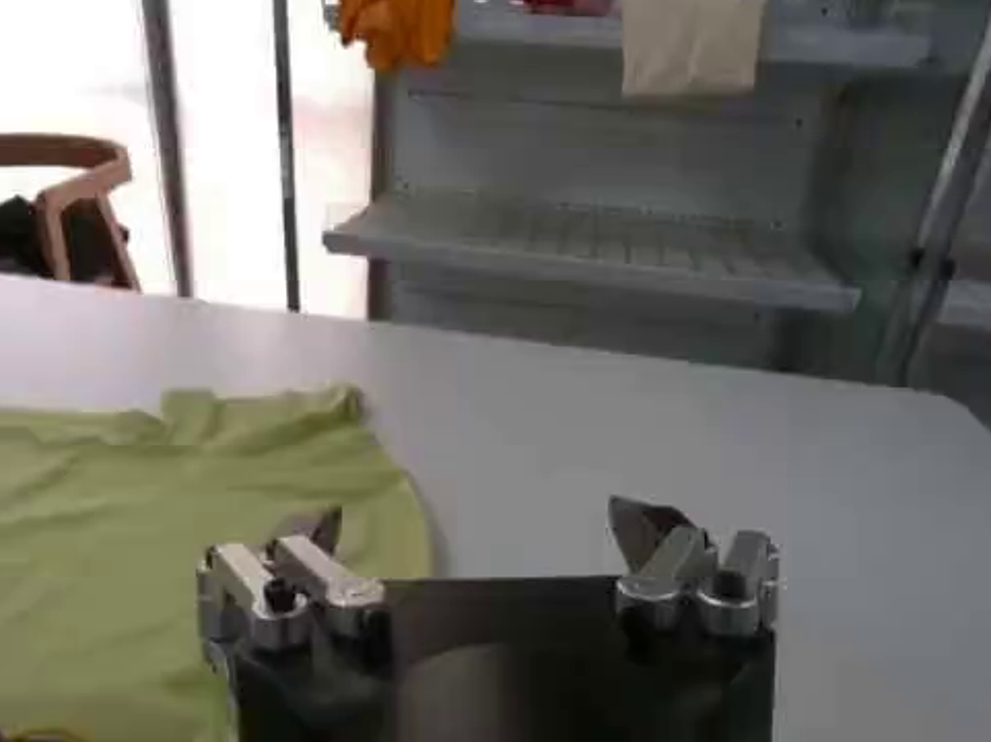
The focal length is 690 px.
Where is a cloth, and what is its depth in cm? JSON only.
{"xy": [396, 15], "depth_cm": 103.5}
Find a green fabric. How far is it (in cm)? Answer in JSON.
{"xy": [7, 530], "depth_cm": 37.2}
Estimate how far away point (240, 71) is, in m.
1.732
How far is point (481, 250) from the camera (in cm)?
116.6
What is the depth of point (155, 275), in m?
2.055
